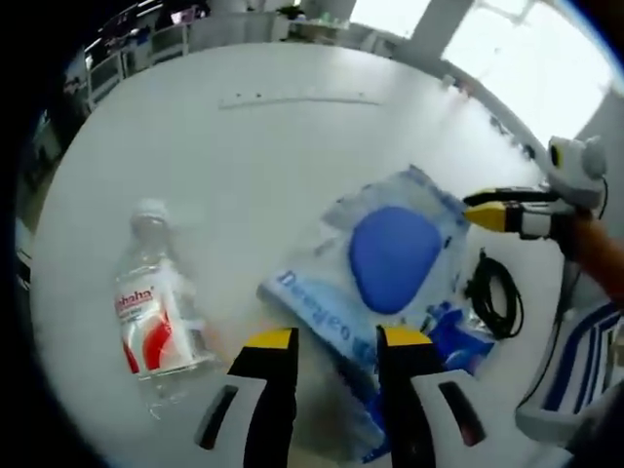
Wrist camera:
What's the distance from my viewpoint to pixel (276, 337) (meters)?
Somewhere near 0.099 meters.
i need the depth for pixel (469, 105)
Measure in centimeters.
Roughly 74.0 centimeters from the viewpoint.
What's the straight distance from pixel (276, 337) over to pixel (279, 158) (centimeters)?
The distance is about 17.1 centimeters.
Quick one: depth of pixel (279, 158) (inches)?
Roughly 7.8 inches from the viewpoint.
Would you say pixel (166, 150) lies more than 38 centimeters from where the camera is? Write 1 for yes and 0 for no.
0
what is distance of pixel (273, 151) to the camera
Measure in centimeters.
Roughly 20.2 centimeters.
